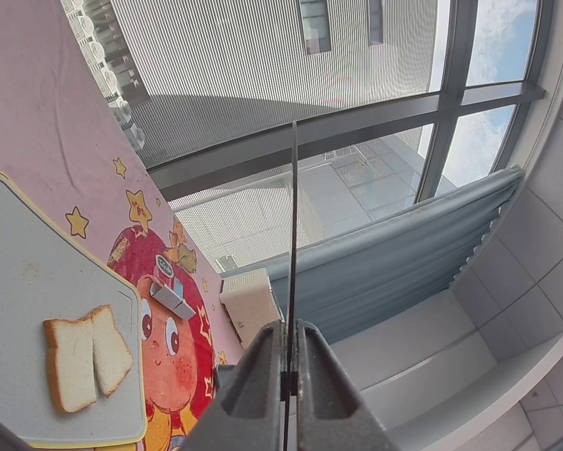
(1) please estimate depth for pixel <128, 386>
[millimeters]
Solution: approximately 223 millimeters
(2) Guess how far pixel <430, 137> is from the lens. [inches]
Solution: approximately 45.5 inches
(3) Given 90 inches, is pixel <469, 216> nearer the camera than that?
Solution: yes
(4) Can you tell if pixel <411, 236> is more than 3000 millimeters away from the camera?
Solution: no
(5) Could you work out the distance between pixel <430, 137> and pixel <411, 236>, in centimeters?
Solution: approximately 56.1 centimeters
